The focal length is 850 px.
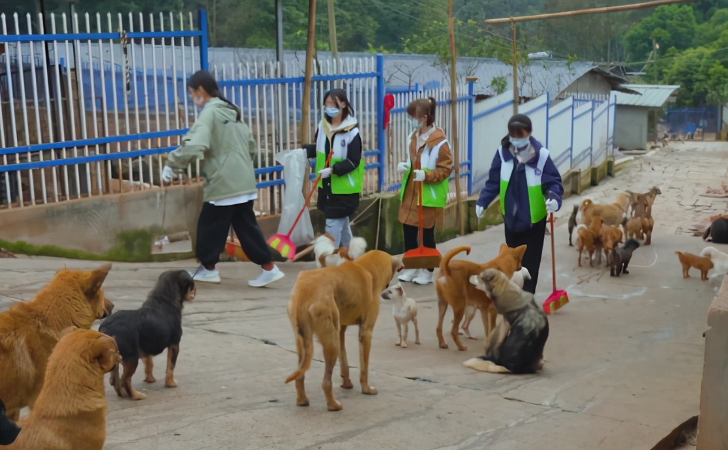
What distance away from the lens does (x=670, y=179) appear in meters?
23.7

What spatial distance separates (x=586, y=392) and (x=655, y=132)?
33518mm

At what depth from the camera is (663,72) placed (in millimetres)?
43969

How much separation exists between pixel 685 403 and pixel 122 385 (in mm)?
3553

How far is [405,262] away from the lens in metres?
9.04

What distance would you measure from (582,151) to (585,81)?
9579 millimetres

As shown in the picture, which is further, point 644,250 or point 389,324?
point 644,250

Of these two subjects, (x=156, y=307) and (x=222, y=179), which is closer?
(x=156, y=307)

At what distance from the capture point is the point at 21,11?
1274cm

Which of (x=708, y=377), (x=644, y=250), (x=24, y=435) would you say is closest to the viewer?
(x=24, y=435)

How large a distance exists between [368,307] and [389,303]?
3.67 m

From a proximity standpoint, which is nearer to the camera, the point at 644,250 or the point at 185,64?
the point at 185,64

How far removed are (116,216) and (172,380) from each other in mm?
4275

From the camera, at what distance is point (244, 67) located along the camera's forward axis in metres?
10.3

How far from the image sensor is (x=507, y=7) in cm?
3931

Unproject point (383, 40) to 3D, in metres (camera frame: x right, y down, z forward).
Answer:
(0.75, -7.01, 32.25)

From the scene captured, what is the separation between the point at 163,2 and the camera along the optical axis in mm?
20703

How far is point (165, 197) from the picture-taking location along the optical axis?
9.48 m

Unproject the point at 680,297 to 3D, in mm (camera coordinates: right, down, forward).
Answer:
(3575, 821, 9602)

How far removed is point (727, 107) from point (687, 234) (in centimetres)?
3181

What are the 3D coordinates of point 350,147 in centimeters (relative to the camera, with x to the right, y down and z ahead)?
(-14, -82, 903)

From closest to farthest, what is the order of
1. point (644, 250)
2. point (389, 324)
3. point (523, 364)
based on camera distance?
1. point (523, 364)
2. point (389, 324)
3. point (644, 250)

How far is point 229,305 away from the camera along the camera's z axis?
25.3ft
